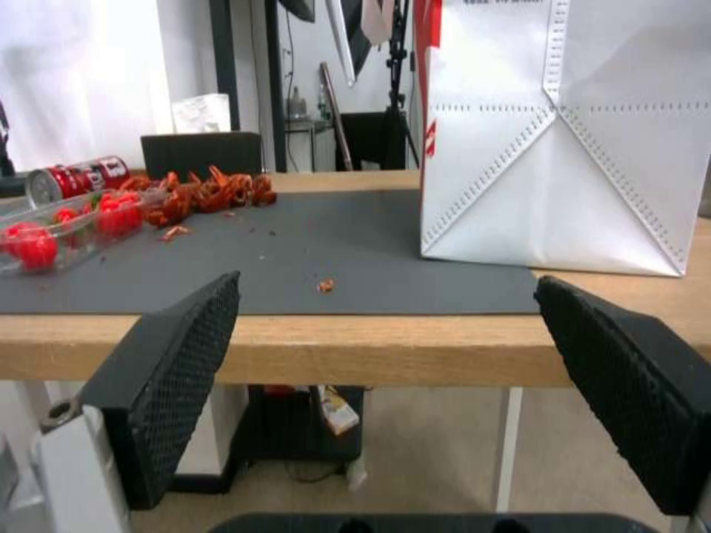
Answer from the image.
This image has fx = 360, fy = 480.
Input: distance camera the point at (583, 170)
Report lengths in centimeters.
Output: 27.2 cm
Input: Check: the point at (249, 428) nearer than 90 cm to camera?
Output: no
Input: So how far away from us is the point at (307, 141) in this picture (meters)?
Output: 1.891 m
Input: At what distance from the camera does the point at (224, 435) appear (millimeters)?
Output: 1188 mm
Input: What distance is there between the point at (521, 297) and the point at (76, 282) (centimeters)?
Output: 36.0 cm
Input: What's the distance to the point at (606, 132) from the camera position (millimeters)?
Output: 263 mm
